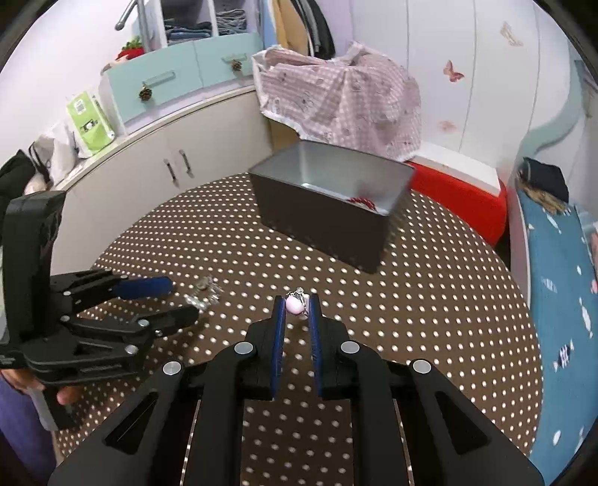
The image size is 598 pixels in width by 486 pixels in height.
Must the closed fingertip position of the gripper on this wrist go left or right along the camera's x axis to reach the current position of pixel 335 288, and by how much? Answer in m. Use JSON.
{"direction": "right", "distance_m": 0.034}

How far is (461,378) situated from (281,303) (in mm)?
155

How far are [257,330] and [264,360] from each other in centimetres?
1.9

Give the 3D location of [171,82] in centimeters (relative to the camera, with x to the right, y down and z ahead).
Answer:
(-48.7, -66.1, 63.9)

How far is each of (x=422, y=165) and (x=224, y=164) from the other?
0.999 metres

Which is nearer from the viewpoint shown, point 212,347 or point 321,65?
point 212,347

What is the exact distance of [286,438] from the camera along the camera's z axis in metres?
0.118

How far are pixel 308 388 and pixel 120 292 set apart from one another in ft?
0.584

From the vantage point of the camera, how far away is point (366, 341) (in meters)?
0.161

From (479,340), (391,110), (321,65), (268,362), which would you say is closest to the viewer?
(268,362)

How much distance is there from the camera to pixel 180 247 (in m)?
0.258

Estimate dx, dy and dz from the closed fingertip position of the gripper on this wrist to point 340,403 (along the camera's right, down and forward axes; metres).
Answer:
(0.030, 0.070, 0.002)

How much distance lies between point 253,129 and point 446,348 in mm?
1088

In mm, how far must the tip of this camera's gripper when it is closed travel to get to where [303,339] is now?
53

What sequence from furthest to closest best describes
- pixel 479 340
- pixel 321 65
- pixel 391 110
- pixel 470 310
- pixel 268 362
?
1. pixel 391 110
2. pixel 321 65
3. pixel 470 310
4. pixel 479 340
5. pixel 268 362

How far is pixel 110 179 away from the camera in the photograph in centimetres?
56.8

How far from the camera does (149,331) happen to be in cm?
12.3

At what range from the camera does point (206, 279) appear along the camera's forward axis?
219 millimetres

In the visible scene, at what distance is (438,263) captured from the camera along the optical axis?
0.657ft

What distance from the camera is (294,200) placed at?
0.665ft

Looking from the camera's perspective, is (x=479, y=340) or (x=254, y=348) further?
(x=479, y=340)

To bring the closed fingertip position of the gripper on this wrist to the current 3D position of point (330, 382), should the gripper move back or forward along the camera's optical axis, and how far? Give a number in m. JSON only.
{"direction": "back", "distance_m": 0.063}

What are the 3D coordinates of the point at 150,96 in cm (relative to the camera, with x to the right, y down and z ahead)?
(-53.7, -56.6, 59.0)

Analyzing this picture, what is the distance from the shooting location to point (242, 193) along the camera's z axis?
1.053 ft

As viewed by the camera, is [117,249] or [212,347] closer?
[212,347]

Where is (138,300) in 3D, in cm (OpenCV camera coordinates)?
(-17.1, 5.6, 20.8)

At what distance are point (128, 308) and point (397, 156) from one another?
1229 millimetres
